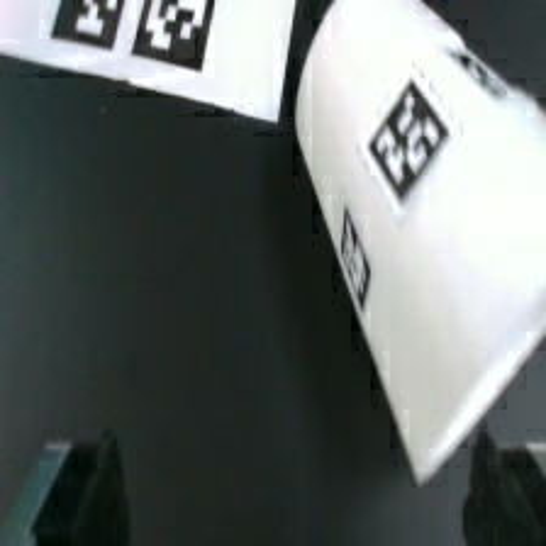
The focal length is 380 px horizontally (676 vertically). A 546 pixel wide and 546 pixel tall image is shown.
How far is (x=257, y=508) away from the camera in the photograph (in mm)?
184

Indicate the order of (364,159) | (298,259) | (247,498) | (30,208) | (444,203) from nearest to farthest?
(444,203) < (364,159) < (247,498) < (298,259) < (30,208)

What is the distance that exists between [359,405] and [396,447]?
0.064 feet

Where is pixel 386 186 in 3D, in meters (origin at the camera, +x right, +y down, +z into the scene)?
(0.039, -0.016, 0.136)

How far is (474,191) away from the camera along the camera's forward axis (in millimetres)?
119

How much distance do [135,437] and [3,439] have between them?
0.08m

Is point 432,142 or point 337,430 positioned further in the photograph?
point 337,430

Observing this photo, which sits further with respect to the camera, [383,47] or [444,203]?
[383,47]

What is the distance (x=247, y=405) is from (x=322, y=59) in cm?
10.0

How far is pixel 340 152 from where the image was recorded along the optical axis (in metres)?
0.15

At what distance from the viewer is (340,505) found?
0.18m

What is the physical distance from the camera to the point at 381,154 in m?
0.14

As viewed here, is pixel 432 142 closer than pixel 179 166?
Yes

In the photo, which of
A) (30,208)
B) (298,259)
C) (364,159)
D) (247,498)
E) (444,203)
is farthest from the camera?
(30,208)

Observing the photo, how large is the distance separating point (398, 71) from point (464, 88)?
0.074 ft

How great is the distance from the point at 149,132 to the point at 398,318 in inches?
6.53

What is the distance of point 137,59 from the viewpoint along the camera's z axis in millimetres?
245

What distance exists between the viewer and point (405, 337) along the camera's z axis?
0.428 feet

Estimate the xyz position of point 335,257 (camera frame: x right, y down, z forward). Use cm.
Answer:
(3.1, -0.3, 20.4)

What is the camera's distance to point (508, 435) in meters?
0.18

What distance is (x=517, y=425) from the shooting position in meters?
0.18

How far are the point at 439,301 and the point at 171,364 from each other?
13.8cm

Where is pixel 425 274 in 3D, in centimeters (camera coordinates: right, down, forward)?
(4.7, 0.1, 12.3)
